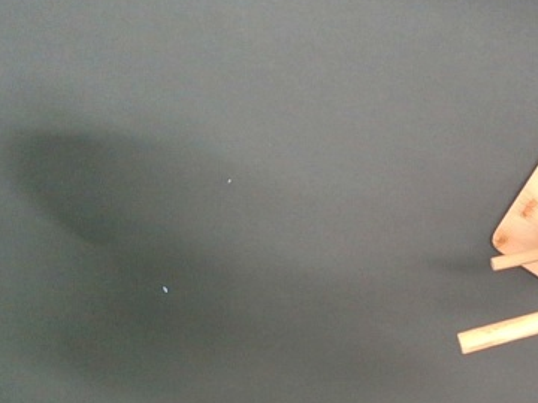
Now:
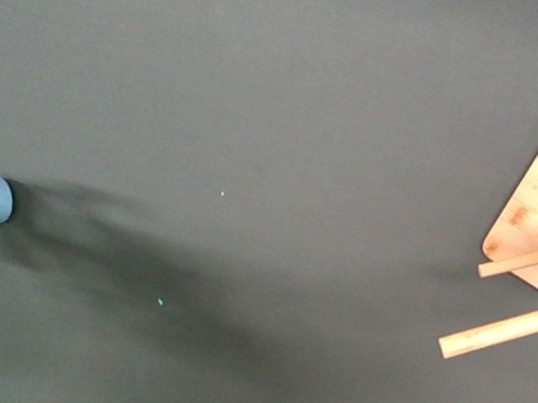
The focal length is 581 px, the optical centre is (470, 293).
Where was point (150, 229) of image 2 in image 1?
[155, 216]
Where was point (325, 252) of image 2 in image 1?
[332, 242]
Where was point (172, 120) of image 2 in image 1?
[179, 105]
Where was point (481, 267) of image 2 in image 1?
[494, 261]
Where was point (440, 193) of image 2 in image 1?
[450, 184]
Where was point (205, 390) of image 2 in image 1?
[209, 379]
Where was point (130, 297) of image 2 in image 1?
[135, 285]
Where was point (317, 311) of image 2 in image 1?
[324, 301]
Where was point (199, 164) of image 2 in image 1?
[206, 151]
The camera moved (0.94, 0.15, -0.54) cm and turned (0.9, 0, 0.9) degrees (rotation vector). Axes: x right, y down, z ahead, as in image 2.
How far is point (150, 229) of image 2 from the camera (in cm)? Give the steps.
Match in image 1: (155, 216)
Lens distortion: small
With the camera's turn undone = (155, 216) rotated by (-0.9, 0, -0.9) degrees = (154, 230)
Disparity in x = 154 - 150 = 4 px, too small to triangulate
Depth: about 64.0 cm
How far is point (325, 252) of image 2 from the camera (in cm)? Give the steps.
Match in image 1: (332, 242)
Lens distortion: small
With the camera's turn undone = (332, 242) rotated by (-0.9, 0, -0.9) degrees = (331, 253)
Disparity in x = 331 - 325 = 6 px, too small to triangulate
Depth: about 62.2 cm
